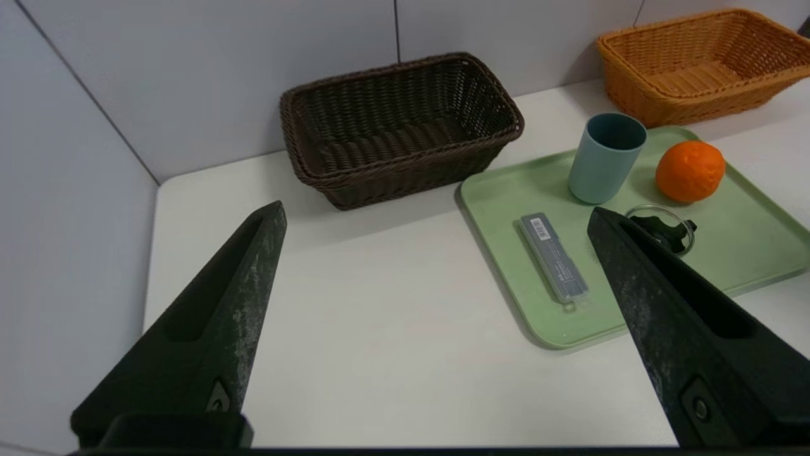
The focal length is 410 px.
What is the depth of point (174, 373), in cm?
6.8
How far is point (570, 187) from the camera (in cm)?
56.0
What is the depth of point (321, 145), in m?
0.63
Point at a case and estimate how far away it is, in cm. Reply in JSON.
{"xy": [554, 257], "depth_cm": 48.7}
